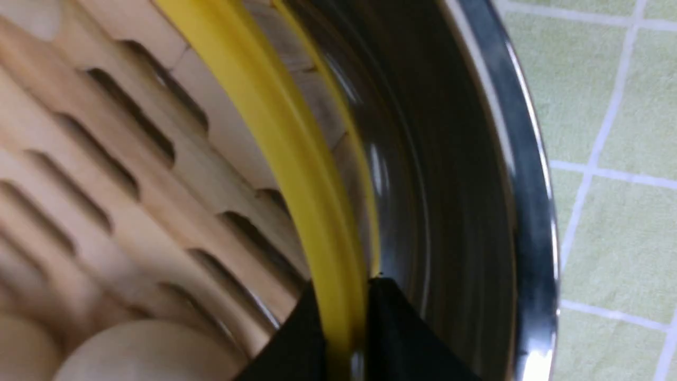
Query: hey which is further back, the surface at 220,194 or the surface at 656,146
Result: The farther one is the surface at 656,146.
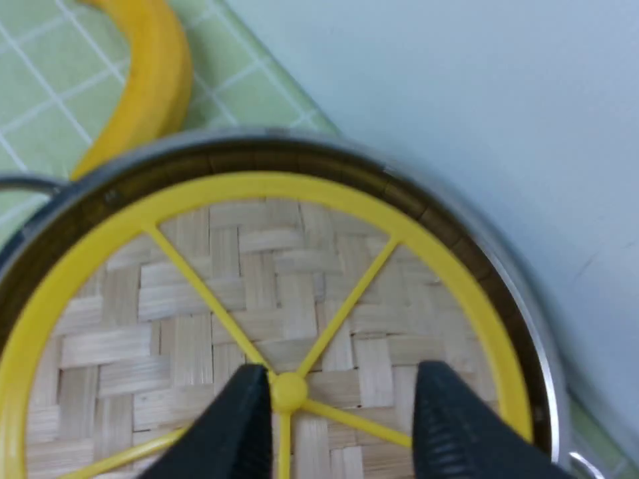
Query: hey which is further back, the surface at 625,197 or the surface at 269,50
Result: The farther one is the surface at 269,50.
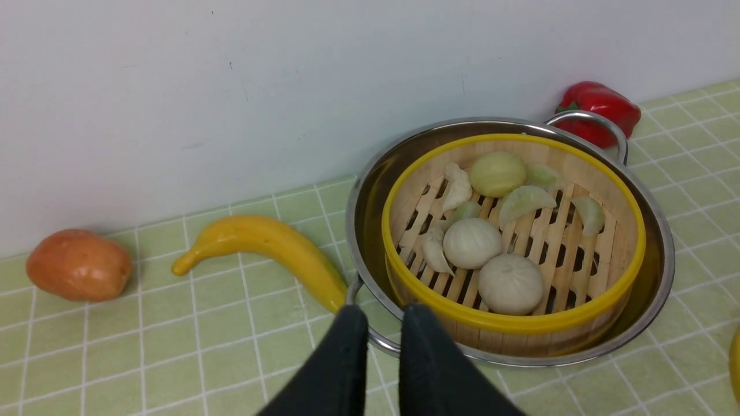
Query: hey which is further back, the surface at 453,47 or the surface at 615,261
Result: The farther one is the surface at 453,47.
